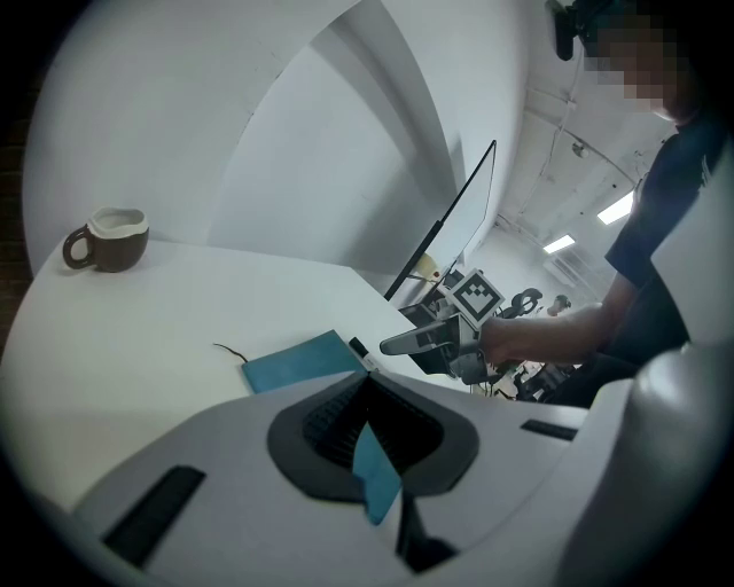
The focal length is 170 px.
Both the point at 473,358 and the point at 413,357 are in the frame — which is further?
the point at 413,357

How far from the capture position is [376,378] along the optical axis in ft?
0.320

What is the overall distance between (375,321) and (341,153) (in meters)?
0.587

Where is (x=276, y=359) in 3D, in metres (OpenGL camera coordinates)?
(-0.109, -0.086, -0.194)

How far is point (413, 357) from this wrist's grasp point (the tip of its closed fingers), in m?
0.197

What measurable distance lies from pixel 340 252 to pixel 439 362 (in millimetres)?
752

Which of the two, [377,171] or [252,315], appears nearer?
[252,315]

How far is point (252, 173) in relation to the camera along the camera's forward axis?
1.248ft

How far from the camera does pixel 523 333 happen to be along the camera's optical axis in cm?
18.9

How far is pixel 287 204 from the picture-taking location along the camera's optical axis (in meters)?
0.525

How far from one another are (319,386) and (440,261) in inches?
53.79

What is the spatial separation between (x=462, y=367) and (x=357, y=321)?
0.240m

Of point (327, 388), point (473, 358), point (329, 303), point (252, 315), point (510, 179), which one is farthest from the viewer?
point (510, 179)

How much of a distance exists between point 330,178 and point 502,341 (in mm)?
686

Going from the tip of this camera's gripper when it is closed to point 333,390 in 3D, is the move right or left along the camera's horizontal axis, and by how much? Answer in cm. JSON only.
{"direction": "left", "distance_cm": 2.4}

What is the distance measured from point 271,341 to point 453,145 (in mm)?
1052

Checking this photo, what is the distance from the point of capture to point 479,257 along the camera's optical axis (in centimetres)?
430.6

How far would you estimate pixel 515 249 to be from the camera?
12.613 ft

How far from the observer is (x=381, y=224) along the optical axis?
96.4 centimetres

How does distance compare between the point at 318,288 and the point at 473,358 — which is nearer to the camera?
the point at 473,358

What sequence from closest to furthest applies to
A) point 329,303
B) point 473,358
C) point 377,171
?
point 473,358
point 329,303
point 377,171

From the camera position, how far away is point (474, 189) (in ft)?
2.606

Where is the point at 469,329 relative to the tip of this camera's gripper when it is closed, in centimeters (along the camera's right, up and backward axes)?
(13.2, 0.1, -9.7)

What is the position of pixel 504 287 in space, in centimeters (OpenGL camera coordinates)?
(379.8, 9.4, -396.1)

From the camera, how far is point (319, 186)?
0.560m

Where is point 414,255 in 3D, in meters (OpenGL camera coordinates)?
(0.249, 0.177, -0.831)

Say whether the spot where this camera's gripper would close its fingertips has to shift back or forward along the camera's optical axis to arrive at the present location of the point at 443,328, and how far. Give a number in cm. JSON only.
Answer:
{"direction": "forward", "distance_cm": 12.1}
